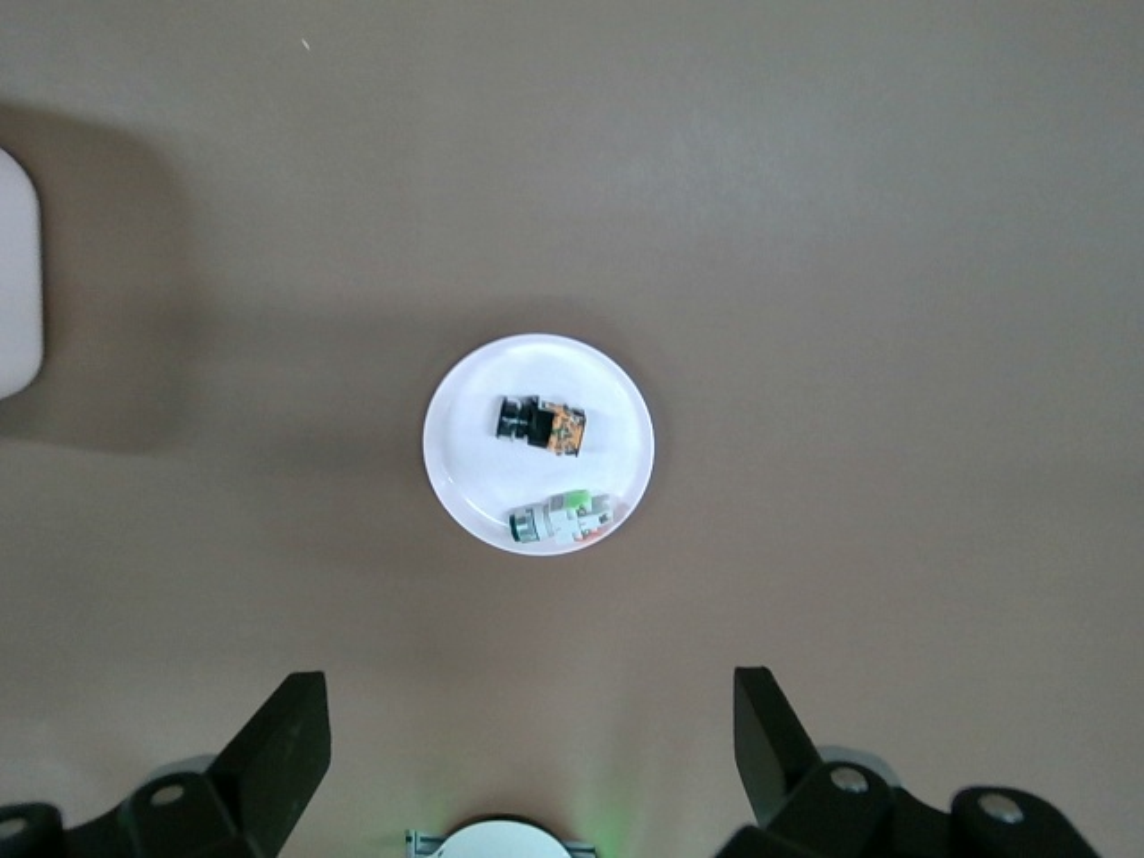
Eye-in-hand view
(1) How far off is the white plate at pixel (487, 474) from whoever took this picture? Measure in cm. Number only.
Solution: 57.5
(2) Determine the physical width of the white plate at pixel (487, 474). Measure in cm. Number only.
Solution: 18.4
